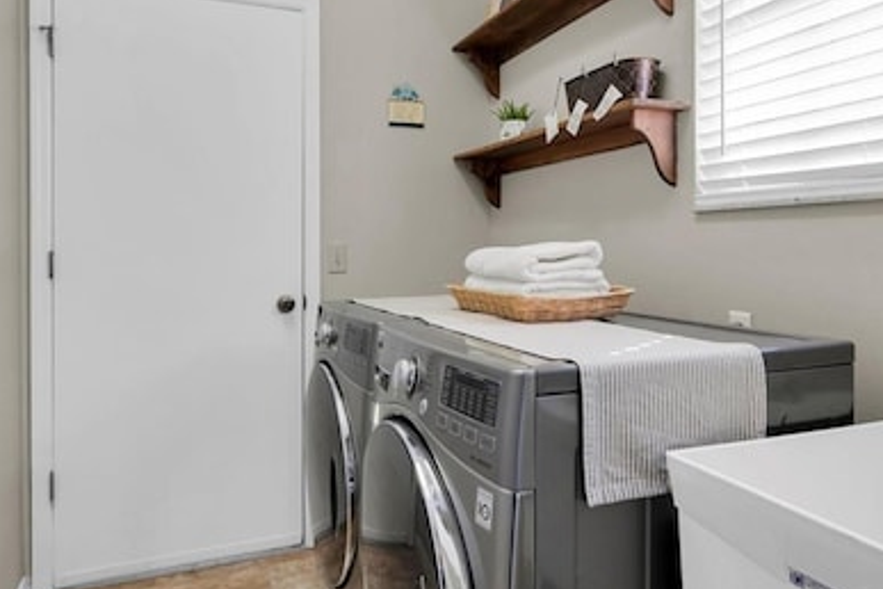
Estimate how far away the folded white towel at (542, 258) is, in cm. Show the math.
Opposite edges: (464, 267), (603, 256)
Real size ≈ 31.4 cm
Size in pixels = √((603 − 464)² + (267 − 256)²) = 139 px
Focal length ≈ 690 px
Depth = focal length × real size ÷ size in pixels = 690 × 31.4 ÷ 139 = 155.9 cm
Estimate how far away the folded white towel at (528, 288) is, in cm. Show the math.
Opposite edges: (465, 287), (608, 281)
Real size ≈ 32.0 cm
Size in pixels = √((608 − 465)² + (287 − 281)²) = 143 px
Depth = focal length × real size ÷ size in pixels = 690 × 32.0 ÷ 143 = 154.4 cm
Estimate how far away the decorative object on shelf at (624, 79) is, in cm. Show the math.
Opposite edges: (564, 90), (660, 74)
Real size ≈ 26.6 cm
Size in pixels = √((660 − 564)² + (90 − 74)²) = 97 px
Depth = focal length × real size ÷ size in pixels = 690 × 26.6 ÷ 97 = 189.2 cm
